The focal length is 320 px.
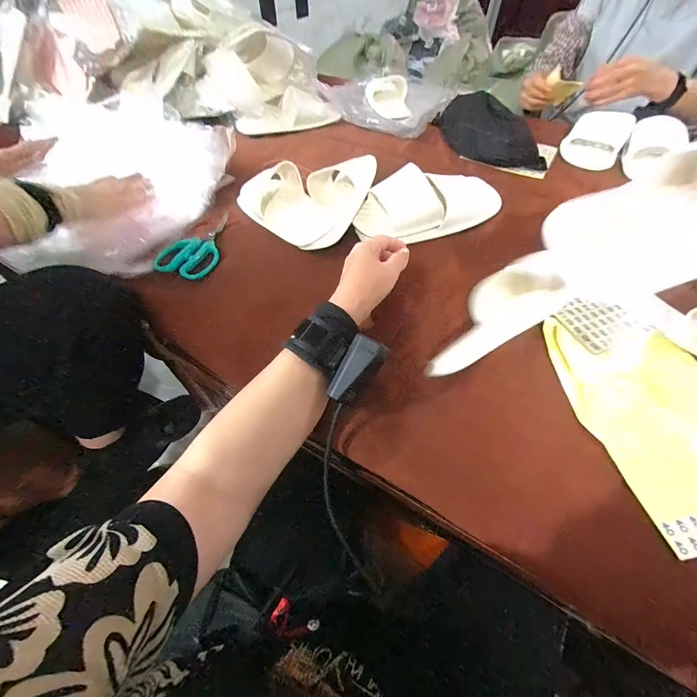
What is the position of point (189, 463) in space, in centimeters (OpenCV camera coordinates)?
(-13.5, 9.7, 27.1)

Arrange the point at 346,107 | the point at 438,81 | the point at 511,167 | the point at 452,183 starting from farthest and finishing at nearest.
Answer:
the point at 438,81, the point at 346,107, the point at 511,167, the point at 452,183

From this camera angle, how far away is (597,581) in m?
0.288

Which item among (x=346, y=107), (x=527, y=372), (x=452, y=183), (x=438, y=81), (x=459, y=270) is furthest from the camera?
(x=438, y=81)

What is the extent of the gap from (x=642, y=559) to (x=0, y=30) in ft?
4.658

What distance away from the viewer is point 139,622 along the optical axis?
19.1 centimetres

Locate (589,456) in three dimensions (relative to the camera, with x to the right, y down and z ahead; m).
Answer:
(0.242, 0.109, 0.321)

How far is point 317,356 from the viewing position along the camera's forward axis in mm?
317

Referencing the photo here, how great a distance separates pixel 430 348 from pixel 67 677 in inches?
14.57

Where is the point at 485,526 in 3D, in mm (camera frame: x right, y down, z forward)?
(143, 185, 332)

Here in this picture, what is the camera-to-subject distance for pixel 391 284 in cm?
35.2

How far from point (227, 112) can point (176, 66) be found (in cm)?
14.7

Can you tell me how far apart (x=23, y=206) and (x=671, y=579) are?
2.369 ft

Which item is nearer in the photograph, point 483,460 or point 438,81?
point 483,460

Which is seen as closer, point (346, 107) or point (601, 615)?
point (601, 615)

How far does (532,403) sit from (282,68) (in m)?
0.860

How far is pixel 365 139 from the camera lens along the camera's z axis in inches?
28.80

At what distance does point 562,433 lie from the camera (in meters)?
0.337

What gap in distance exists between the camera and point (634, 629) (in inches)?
10.43

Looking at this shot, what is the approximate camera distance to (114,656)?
179 mm

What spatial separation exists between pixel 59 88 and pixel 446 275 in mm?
916

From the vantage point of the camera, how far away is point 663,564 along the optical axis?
0.269 metres

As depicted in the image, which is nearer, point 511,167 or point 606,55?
point 511,167
